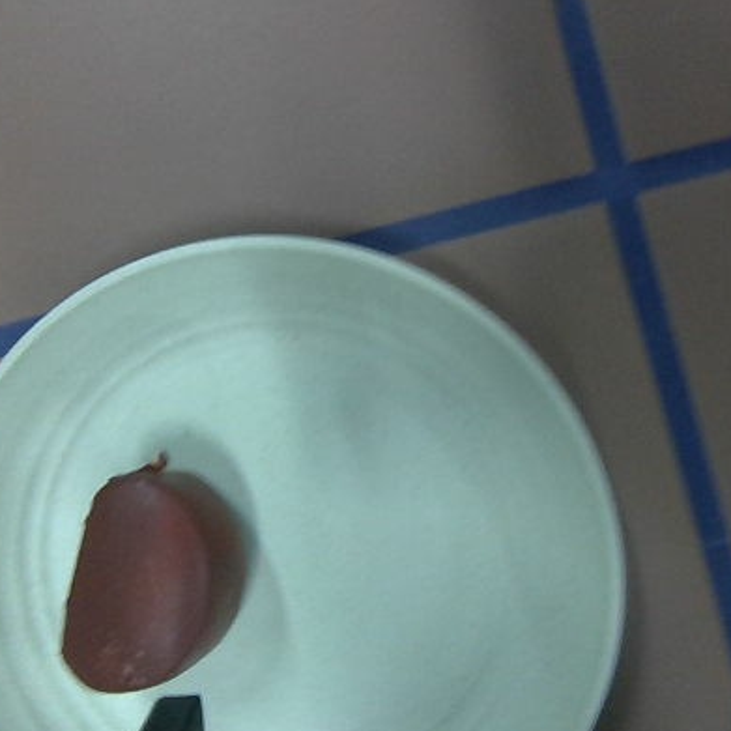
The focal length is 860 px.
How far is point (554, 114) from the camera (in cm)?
26.7
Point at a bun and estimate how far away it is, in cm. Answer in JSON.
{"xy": [139, 582], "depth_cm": 23.2}
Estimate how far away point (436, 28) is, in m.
0.27
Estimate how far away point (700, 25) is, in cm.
26.5
